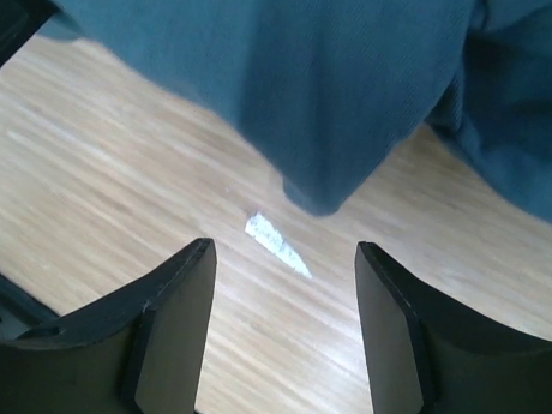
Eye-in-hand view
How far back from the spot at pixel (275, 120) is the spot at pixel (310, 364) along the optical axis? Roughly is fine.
11cm
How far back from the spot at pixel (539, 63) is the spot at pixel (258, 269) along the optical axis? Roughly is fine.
9cm
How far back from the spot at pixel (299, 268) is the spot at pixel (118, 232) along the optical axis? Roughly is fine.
5cm
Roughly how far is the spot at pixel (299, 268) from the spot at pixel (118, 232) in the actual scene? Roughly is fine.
10cm
